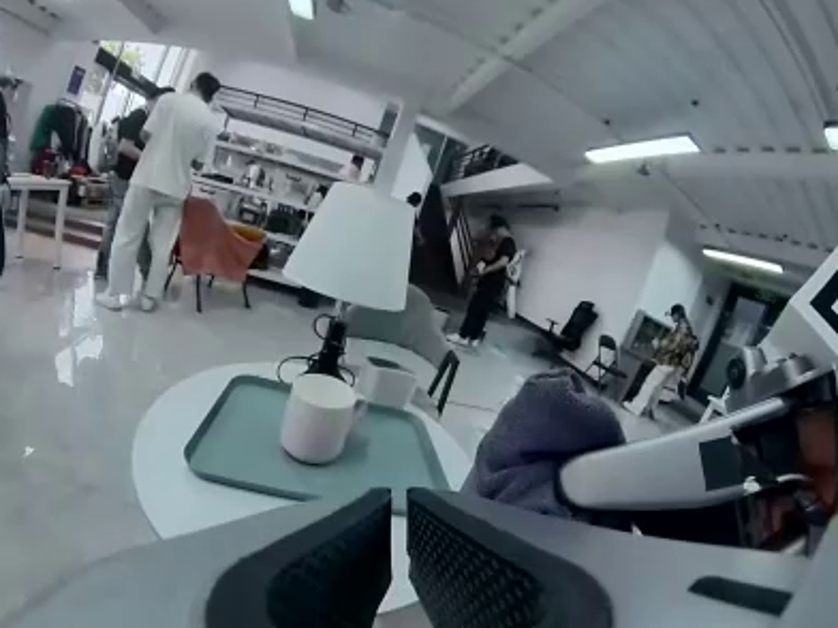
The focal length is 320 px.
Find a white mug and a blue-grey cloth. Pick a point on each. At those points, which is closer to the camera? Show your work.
White mug: at (326, 409), depth ≈ 37.4 cm
Blue-grey cloth: at (554, 421), depth ≈ 13.2 cm
Depths: 13.2 < 37.4
Closer: blue-grey cloth
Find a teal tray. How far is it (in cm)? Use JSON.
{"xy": [236, 443], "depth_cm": 38.2}
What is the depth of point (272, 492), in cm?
32.5
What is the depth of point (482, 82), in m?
2.610
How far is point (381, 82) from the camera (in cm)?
319.6
